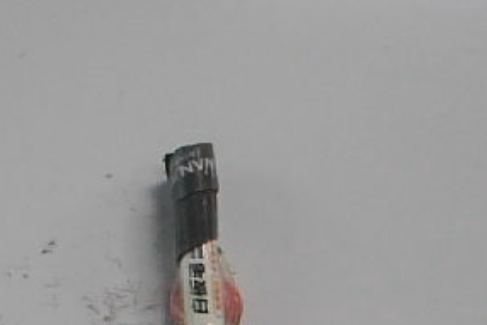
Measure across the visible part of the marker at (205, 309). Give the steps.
True size: about 2.8 cm
Edge pixels: (172, 311), (240, 308)
Size in pixels = sqrt((240 - 172)^2 + (311 - 308)^2) = 68 px
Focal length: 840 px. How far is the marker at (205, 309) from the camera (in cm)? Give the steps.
Distance from the camera = focal length * true size / size in pixels = 840 * 2.8 / 68 = 34.6 cm
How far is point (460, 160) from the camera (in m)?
0.363
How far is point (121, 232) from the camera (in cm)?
36.0
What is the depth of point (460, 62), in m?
0.370
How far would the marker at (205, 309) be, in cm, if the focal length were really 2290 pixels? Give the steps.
Distance from the camera = focal length * true size / size in pixels = 2290 * 2.8 / 68 = 94.3 cm
